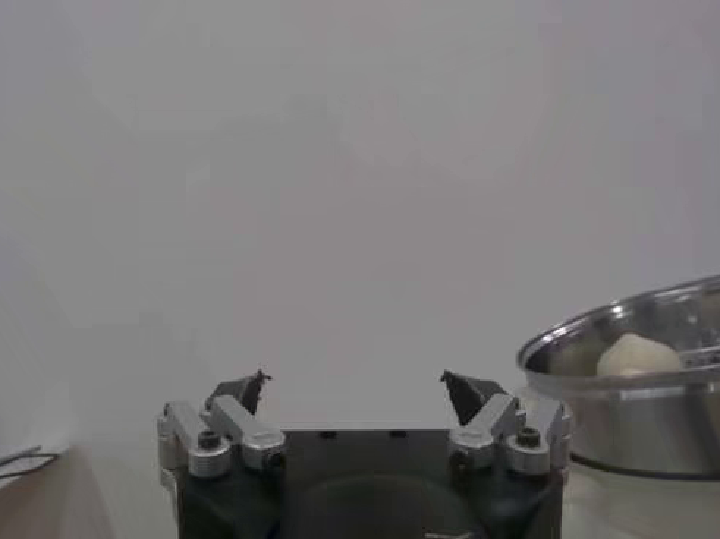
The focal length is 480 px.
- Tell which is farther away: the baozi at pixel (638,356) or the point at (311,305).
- The point at (311,305)
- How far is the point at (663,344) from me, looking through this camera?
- ~49.2 centimetres
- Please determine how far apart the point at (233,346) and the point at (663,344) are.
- ~53.8 centimetres
